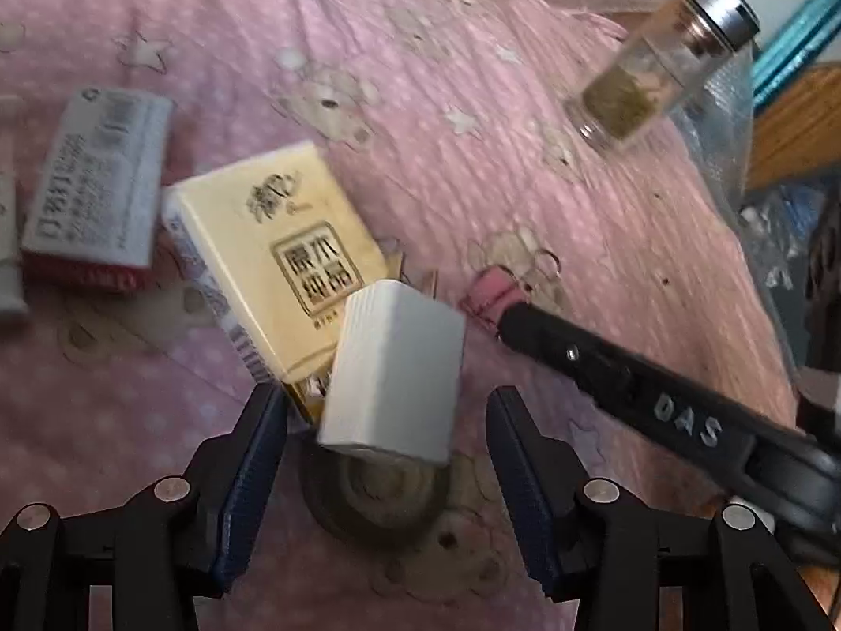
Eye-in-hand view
### In a Cartesian frame with y pointing up over the image, would subtracting the y of the cream tissue pack located at (281, 256) from the y of the white plug adapter located at (395, 373) give a negative or positive number?
negative

### Turn the image a quarter turn counterclockwise. Which of the white plug adapter located at (395, 373) or the cream tissue pack located at (281, 256) would then be further right?
the white plug adapter

### If someone looks at this photo as it is, which side, left or right, should they search for the red-edged card box located at (99, 192)?
left

### If the image is split into two equal columns numbered 0 and 1 from the left, which holds the red-edged card box located at (99, 192), column 1 or column 0?
column 0

